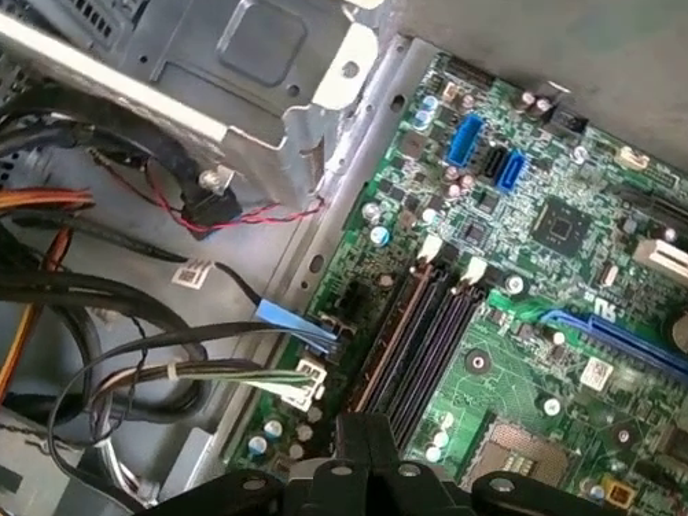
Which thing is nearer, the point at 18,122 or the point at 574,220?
the point at 18,122

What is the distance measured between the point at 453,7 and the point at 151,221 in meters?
0.159

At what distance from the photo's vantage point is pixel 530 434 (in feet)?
0.809

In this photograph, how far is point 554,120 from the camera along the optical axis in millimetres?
240

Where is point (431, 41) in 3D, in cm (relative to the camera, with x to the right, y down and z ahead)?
(4.0, -9.9, 25.0)

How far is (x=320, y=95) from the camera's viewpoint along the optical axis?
4.00 inches

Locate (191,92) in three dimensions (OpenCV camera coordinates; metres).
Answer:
(-0.073, -0.079, 0.257)

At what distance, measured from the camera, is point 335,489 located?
0.338 feet

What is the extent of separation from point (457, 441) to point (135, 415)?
14.8cm

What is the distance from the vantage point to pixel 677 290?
251mm

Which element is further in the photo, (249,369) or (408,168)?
(408,168)

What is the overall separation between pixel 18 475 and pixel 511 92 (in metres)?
0.257

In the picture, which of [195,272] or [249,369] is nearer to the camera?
[249,369]

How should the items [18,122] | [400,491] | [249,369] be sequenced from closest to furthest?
[400,491]
[18,122]
[249,369]

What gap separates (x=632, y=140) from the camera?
0.817 feet

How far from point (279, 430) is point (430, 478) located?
0.134m

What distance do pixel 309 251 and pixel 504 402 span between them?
0.368 ft

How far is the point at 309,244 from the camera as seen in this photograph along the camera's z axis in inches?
9.98

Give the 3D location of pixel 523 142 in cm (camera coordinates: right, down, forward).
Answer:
(8.1, -5.2, 24.8)

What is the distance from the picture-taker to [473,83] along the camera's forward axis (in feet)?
0.806

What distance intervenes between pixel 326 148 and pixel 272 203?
0.202 ft

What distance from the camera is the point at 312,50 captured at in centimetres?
25.9

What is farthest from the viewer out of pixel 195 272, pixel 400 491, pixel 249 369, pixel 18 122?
pixel 195 272
